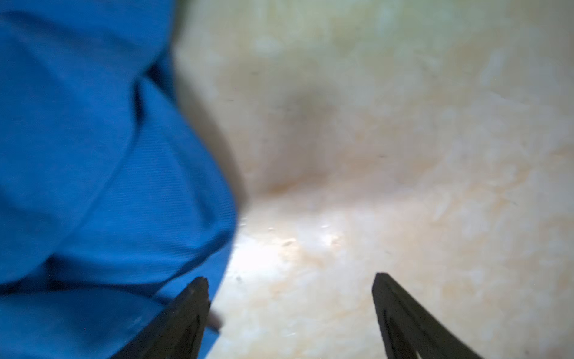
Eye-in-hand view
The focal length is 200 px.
Q1. How much is the distance from pixel (85, 133) to the blue cloth seen at (91, 155) (inches)? Reply in plain English.
A1. Measured in 3D, the distance from pixel (85, 133) to the blue cloth seen at (91, 155) is 0.5 inches.

Q2. Checking: how far is the blue cloth seen at (91, 155) from my camera right now (inches)? Reply in plain English.
A2. The blue cloth seen at (91, 155) lies at roughly 4.8 inches from the camera.

Q3. quick q: pixel (197, 252) under 4.4 inches from the cam?
A3. No

Q4. I'm trying to figure out if pixel (427, 341) or pixel (181, 127) is closer to the camera. Which? Reply in plain English.
A4. Between pixel (427, 341) and pixel (181, 127), the one more in the foreground is pixel (427, 341).

Q5. Say the depth of pixel (211, 129). I need it in inches. Reply in plain English.
A5. The range from the camera to pixel (211, 129) is 5.1 inches.

Q6. Work out how far pixel (85, 133) is from the camera's viewpoint. I need it in inches. Reply in plain English.
A6. The estimated depth of pixel (85, 133) from the camera is 4.7 inches.

Q7. For the log: distance between pixel (197, 252) and pixel (427, 341) (inches)? Reply in plain English.
A7. Taking depth into account, pixel (197, 252) and pixel (427, 341) are 5.2 inches apart.

